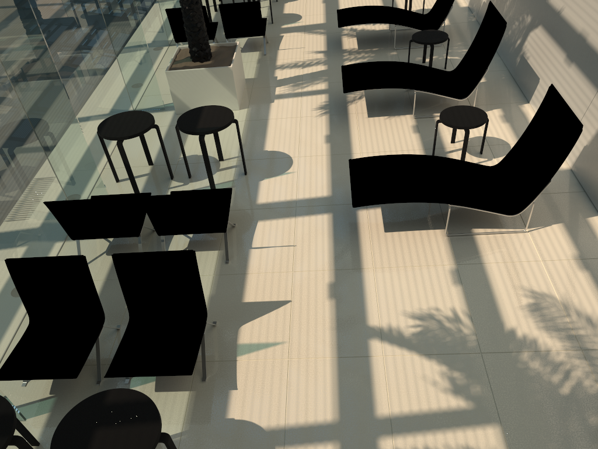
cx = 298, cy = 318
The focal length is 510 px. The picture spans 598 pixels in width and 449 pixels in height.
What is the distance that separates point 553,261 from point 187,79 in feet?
18.7

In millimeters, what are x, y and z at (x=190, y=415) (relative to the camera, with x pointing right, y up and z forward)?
(-879, -778, 4129)

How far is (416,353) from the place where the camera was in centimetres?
437

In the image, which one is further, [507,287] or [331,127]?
[331,127]

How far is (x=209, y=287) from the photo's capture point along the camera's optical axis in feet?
16.9

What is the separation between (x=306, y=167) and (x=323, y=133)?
899mm

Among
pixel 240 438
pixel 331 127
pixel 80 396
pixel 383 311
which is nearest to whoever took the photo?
pixel 240 438

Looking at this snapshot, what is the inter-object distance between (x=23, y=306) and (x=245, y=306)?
2.23m

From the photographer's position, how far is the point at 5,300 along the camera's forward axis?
4796 mm

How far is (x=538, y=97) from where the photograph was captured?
699 cm

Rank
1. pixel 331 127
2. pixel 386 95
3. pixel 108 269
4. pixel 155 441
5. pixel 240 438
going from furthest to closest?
1. pixel 386 95
2. pixel 331 127
3. pixel 108 269
4. pixel 240 438
5. pixel 155 441

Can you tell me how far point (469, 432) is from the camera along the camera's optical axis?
382 cm

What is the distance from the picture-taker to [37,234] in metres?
5.35

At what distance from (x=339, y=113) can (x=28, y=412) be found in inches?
227

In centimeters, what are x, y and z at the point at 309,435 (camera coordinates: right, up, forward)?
(8, -89, 391)

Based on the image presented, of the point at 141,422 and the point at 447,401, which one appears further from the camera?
the point at 447,401

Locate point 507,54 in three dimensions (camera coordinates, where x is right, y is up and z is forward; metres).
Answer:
(3.33, 4.22, 8.13)

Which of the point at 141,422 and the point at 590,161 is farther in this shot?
the point at 590,161

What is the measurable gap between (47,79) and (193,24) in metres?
3.16

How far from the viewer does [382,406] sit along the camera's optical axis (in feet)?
13.3

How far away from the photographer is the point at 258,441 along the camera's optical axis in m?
3.92

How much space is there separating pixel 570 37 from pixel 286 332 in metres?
5.35

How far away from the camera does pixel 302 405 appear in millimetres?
4106
